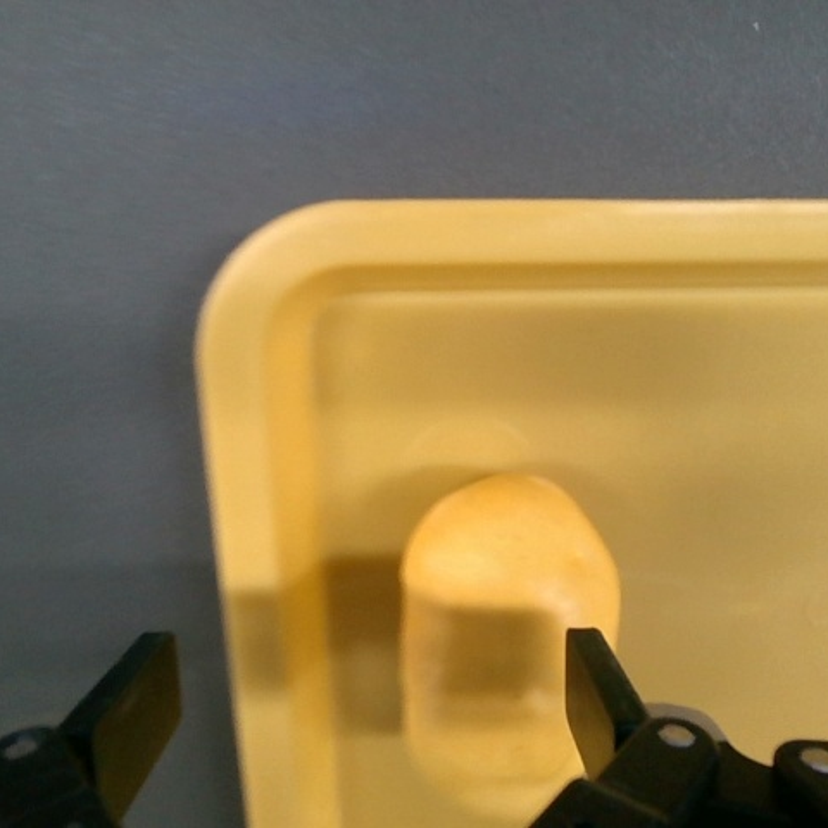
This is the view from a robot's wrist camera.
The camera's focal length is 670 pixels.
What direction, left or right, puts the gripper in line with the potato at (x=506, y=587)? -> Right
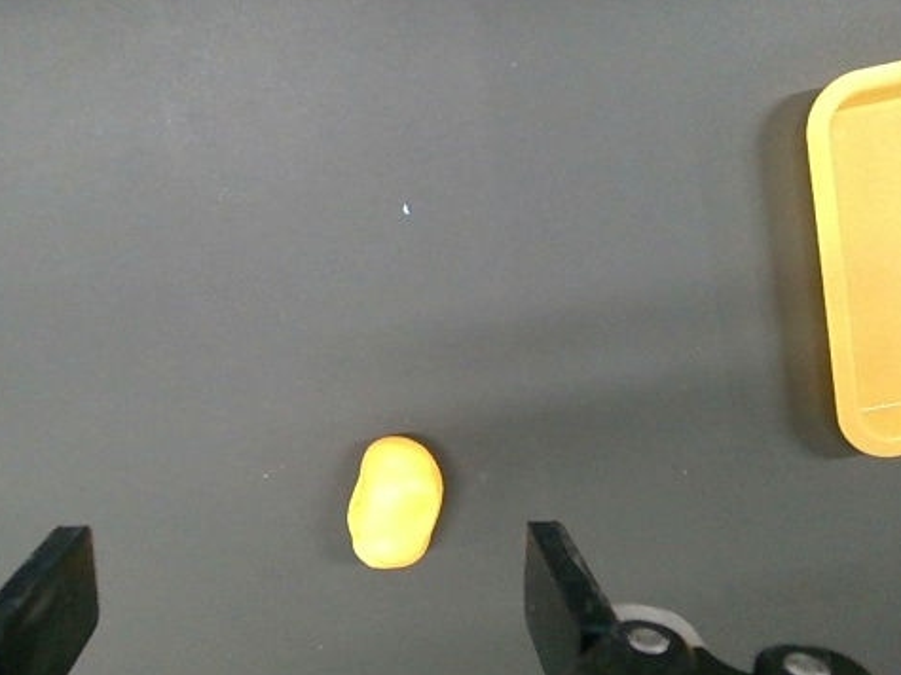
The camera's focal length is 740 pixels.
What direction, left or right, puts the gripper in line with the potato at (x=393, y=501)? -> Right
